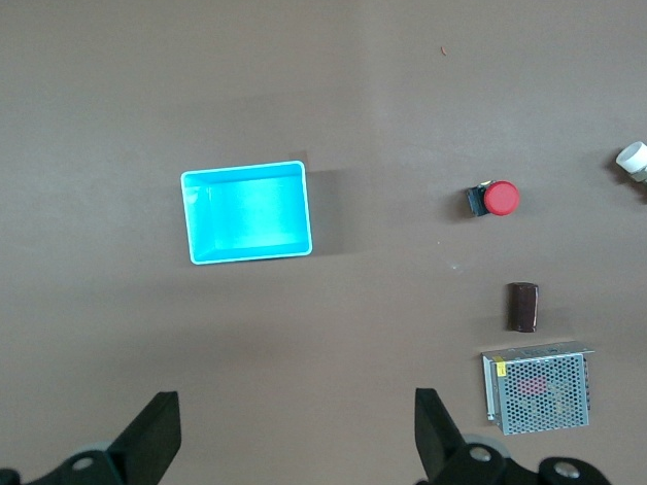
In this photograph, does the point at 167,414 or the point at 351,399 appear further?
the point at 351,399

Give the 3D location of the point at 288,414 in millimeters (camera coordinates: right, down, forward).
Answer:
(-48, 241, 555)

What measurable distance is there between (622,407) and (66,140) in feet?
2.738

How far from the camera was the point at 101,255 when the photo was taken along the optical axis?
54.5 centimetres

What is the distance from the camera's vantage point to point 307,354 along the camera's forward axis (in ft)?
1.791

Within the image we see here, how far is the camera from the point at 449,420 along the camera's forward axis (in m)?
0.124

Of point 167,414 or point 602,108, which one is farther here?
point 602,108

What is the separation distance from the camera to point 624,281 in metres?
0.521

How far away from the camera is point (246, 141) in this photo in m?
0.524

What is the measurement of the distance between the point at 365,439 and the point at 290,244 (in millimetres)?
293

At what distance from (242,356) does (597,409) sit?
49.2cm

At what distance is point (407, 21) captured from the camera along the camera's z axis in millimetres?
503

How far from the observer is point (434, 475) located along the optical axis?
0.346 ft

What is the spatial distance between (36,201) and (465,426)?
0.666 m

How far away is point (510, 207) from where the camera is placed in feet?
1.454

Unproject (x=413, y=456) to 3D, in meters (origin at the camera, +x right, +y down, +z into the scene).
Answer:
(0.127, 0.302, 0.553)

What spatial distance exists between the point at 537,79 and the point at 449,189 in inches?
6.88

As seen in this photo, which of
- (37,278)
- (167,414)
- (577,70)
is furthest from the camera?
(37,278)

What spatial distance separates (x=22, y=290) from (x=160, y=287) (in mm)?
198

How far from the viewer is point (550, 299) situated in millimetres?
527

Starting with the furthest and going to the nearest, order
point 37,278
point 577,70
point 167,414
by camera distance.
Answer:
point 37,278
point 577,70
point 167,414

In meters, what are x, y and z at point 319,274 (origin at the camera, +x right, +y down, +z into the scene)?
(-0.005, 0.043, 0.536)
